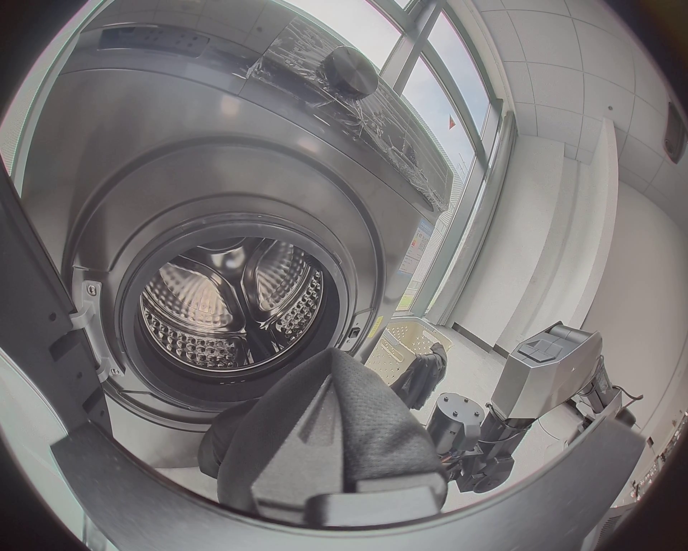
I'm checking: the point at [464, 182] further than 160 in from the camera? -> no
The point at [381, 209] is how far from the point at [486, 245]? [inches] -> I'd say 90.9 in.
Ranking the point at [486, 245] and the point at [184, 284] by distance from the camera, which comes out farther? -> The point at [486, 245], by depth.
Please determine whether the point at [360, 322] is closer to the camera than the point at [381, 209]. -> no
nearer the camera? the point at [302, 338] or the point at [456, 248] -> Closer: the point at [302, 338]
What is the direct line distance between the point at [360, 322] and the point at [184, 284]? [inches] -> About 17.2 in.
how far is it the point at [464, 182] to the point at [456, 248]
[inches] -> Looks like 28.2 in.
